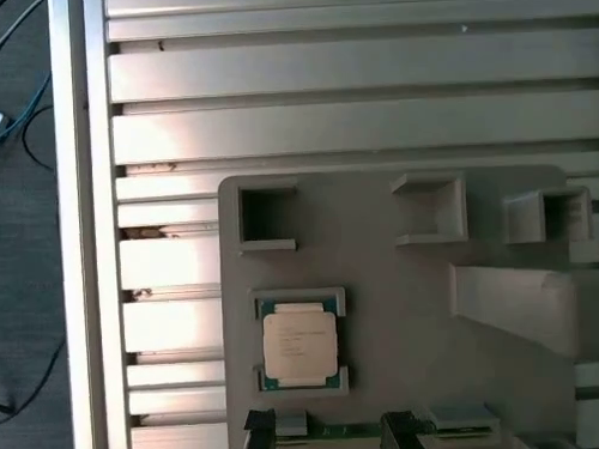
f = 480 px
### Give me the direct distance from the tray at [399, 352] to the spot at [246, 256]. Reply in plain English.
That's roughly 4.4 in.

### i need the depth for the tray at [399, 352]
Reply in plain English.
The tray at [399, 352] sits about 11.4 in away.

### what depth is the cpu at [301, 341] at
Reply in plain English.
About 10.8 in.

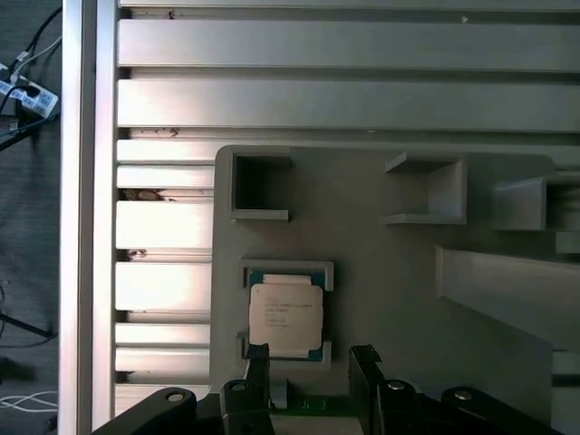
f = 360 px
### Give me the direct distance from the spot at [27, 147] to the chip at [310, 355]. Reply in plain English.
That's roughly 47.1 in.

### i need the depth for the chip at [310, 355]
Reply in plain English.
The chip at [310, 355] sits about 8.4 in away.

### what depth is the spot at [289, 241] at
Reply in plain English.
About 8.9 in.

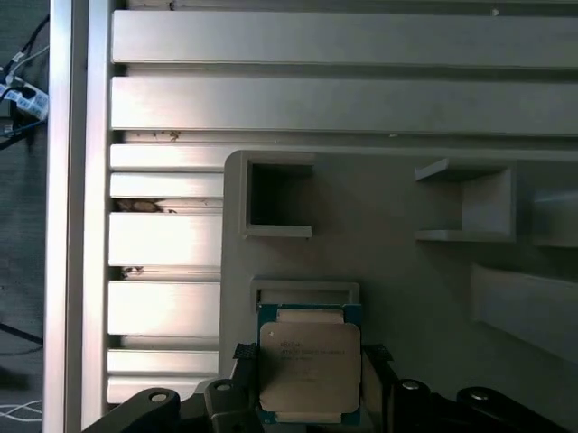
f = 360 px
### Give me the direct distance from the cpu at [309, 366] to the tray block at [305, 293]. Reply in plain English.
That's roughly 2.0 in.

### i need the depth for the spot at [368, 36]
Reply in plain English.
The spot at [368, 36] sits about 8.1 in away.

### what depth is the spot at [209, 247] at
Reply in plain English.
About 8.1 in.

